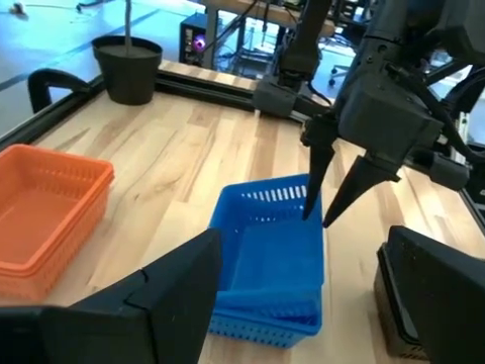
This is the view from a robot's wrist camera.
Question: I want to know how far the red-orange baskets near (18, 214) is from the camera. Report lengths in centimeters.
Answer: 36.0

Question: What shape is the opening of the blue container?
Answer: Roughly rectangular

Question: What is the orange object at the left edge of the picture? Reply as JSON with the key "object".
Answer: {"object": "plastic basket"}

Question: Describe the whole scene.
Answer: A robot workspace is set up on a light wooden tabletop, with plastic containers on it. A black robot arm with a two-finger gripper reaches in from the upper right, and the dark fingers of the gripper carrying the camera show at the bottom. Other equipment and a shiny floor can be seen in the background.

